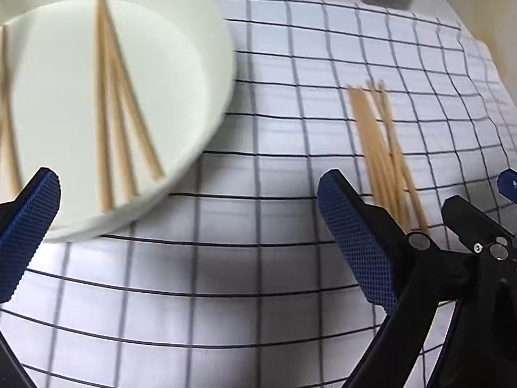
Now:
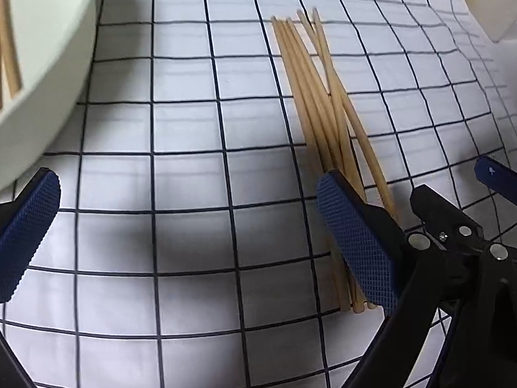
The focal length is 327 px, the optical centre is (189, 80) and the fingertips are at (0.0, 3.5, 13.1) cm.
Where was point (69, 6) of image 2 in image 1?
[179, 57]
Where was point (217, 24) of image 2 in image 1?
[304, 88]
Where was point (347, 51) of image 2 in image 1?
[403, 118]
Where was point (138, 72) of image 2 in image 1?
[241, 126]
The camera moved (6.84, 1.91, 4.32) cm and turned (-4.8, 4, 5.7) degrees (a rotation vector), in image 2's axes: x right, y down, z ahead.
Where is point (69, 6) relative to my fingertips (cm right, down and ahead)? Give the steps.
Match in image 1: (179, 57)
Lens distortion: too large to triangulate
Depth by eye: about 25.2 cm
Right of the camera: about -9.9 cm
Down from the camera: about -6.0 cm
From the fingertips = (right, down, depth) - fingertips = (-9.9, -6.0, 25.2) - (0.0, 3.5, 13.1) = (-9.9, -9.5, 12.1) cm
Between the fingers? no
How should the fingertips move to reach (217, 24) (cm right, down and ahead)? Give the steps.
Match in image 1: (304, 88)
Lens distortion: too large to triangulate
Depth by eye: about 27.7 cm
Right of the camera = (x - centre x) * depth / focal length = (217 - 189) * 27.7 / 327 = 2.4 cm
Down from the camera = (y - centre y) * depth / focal length = (24 - 80) * 27.7 / 327 = -4.7 cm
From the fingertips = (right, down, depth) - fingertips = (2.4, -4.7, 27.7) - (0.0, 3.5, 13.1) = (2.4, -8.2, 14.6) cm
Between the fingers? no
